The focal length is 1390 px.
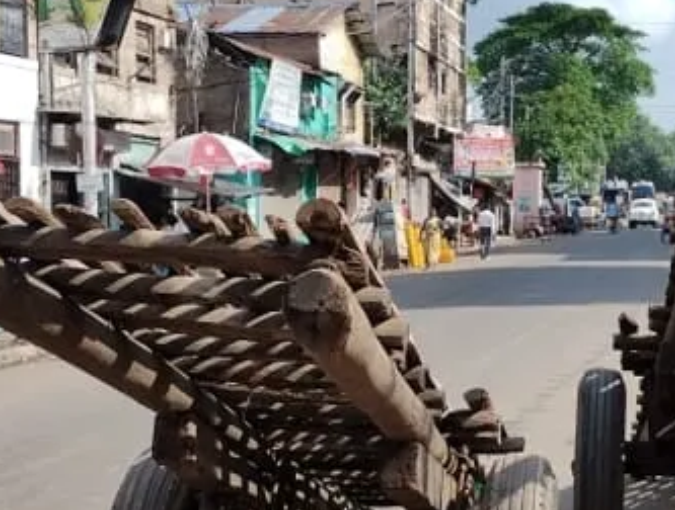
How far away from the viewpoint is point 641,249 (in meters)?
45.0

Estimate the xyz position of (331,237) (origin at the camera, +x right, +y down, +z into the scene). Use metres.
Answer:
(-0.01, -0.04, 3.07)

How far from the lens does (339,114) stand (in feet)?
138

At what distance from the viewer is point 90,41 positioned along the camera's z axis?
20770mm

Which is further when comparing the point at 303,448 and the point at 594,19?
the point at 594,19

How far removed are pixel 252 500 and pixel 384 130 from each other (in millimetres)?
44841

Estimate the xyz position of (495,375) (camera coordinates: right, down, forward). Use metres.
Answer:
(1.62, 1.24, 14.20)

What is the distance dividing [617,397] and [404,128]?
142 ft

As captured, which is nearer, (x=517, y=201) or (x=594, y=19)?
(x=517, y=201)

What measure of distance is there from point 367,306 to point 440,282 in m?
27.3

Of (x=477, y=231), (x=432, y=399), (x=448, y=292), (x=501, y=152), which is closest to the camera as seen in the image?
(x=432, y=399)

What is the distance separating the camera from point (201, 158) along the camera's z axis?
2163 cm

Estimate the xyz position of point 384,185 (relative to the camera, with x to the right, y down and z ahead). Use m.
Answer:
(1.54, -2.28, 45.69)

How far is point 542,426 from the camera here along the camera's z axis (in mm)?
10966

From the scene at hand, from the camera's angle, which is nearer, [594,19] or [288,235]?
[288,235]

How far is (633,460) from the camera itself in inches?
279

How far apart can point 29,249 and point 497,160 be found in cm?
5467

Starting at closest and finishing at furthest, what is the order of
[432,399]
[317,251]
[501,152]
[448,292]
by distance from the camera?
1. [317,251]
2. [432,399]
3. [448,292]
4. [501,152]

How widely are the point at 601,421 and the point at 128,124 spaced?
21845mm

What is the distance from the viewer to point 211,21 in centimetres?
4246

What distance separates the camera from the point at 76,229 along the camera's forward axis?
3.32 meters

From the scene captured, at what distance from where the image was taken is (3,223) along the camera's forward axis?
337cm

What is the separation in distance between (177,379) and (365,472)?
1.00m
